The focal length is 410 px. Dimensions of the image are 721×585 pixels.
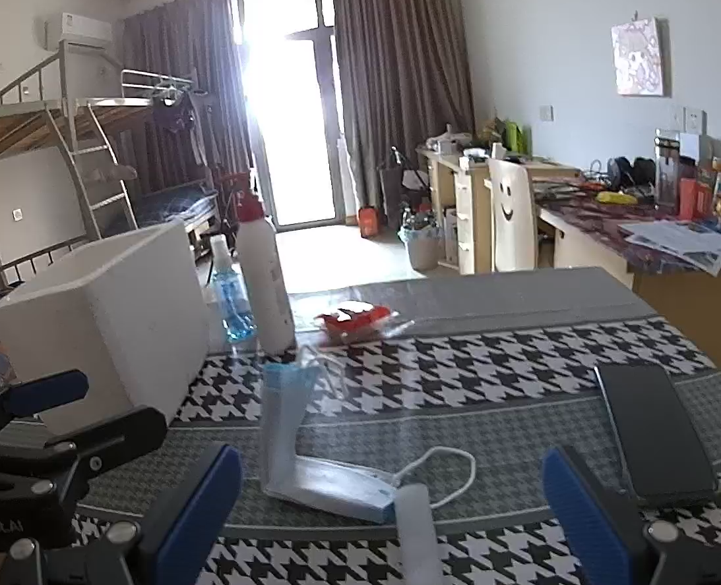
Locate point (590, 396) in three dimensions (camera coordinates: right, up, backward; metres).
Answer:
(0.201, -0.088, -0.305)

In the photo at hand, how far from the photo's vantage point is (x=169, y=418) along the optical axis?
0.343m

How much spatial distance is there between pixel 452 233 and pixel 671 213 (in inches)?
69.39

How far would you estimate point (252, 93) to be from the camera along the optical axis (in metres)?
3.538

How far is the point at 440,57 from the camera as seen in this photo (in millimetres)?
3294

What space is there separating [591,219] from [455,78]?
124.28 inches

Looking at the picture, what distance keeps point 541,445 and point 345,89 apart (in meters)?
3.783

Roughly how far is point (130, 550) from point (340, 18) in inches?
160.83

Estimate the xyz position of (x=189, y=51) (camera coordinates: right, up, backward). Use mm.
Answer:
(-1705, 2409, -3219)

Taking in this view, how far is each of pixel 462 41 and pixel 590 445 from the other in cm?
395.8

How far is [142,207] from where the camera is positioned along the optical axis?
327.3 centimetres

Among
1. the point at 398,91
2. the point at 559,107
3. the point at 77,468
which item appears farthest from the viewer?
the point at 398,91

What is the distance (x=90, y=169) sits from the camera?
1.812 meters

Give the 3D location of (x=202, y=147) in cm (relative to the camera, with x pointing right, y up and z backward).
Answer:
(-142.9, 133.5, -330.6)

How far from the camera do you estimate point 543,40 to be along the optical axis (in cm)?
176.0

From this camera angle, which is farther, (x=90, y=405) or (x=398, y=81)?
(x=398, y=81)

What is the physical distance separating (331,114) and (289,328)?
3.712 m

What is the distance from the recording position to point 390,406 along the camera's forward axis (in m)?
0.338

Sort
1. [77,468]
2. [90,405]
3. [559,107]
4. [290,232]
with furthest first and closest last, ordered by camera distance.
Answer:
1. [290,232]
2. [559,107]
3. [90,405]
4. [77,468]

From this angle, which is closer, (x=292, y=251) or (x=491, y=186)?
(x=491, y=186)

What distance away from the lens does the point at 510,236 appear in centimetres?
118.9

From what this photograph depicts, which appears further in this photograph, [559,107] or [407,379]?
[559,107]

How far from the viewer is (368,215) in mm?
3506
